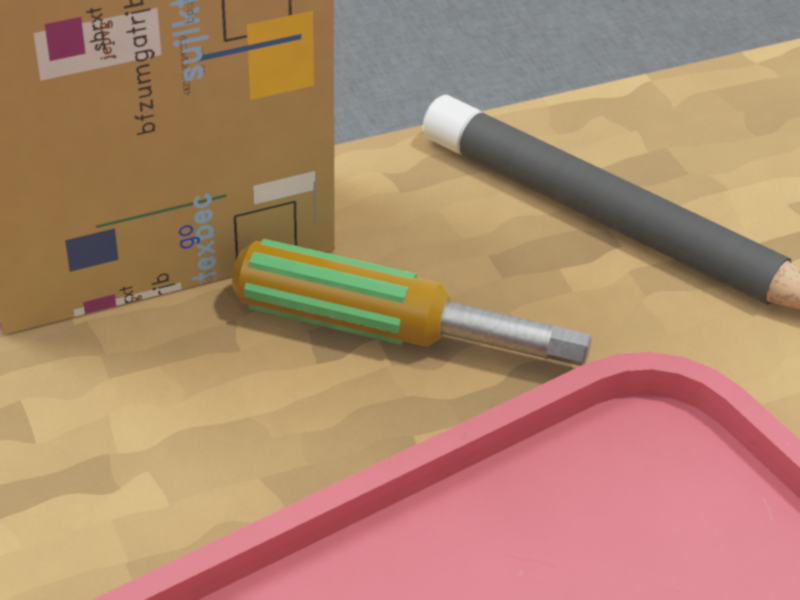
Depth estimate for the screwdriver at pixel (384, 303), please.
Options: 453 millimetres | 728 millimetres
453 millimetres
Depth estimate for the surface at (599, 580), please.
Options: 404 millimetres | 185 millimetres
404 millimetres
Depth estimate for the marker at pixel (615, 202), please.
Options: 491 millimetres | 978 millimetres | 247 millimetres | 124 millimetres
491 millimetres
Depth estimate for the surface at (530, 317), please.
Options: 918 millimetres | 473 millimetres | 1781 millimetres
473 millimetres
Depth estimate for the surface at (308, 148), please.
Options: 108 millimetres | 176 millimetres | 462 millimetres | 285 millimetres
462 millimetres
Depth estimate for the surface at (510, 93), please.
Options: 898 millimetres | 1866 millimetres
1866 millimetres
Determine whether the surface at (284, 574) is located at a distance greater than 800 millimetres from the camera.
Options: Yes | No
No
